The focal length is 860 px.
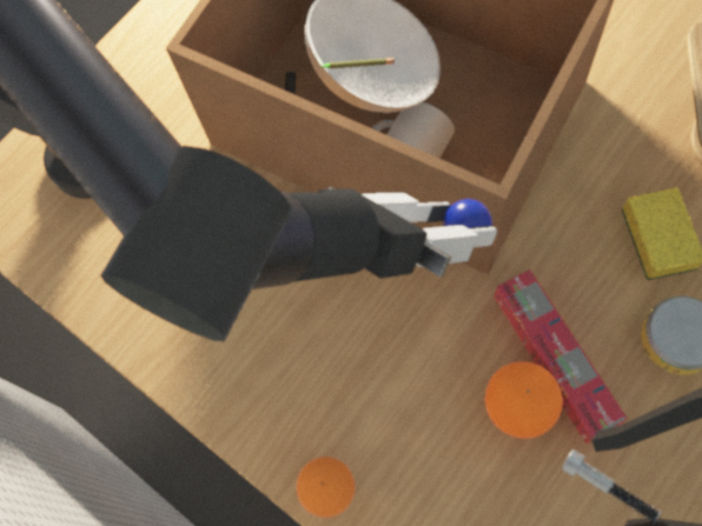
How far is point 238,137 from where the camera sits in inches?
41.14

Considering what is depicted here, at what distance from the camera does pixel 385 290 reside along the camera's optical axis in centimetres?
103.6

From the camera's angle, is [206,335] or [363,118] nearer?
[206,335]

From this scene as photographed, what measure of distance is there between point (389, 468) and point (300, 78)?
52.3 cm

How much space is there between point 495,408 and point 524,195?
0.849ft

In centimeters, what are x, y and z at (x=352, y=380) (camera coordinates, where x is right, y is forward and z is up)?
(0.2, 100.0, -13.7)

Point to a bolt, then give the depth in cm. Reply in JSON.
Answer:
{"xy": [607, 485], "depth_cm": 65.4}

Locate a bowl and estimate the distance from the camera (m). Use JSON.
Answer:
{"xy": [370, 37], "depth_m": 1.089}

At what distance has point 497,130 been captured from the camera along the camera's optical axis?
1.10 m

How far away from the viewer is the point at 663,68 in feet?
3.65

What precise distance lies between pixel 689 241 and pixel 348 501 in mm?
488

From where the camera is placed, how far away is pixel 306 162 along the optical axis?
3.304ft

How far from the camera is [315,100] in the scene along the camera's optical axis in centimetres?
113.1

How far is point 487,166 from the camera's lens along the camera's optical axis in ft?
3.54

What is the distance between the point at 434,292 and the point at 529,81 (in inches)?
12.45

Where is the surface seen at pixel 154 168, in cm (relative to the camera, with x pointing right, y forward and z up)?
(-11.4, 49.3, 5.5)

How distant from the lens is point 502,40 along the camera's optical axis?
3.633ft
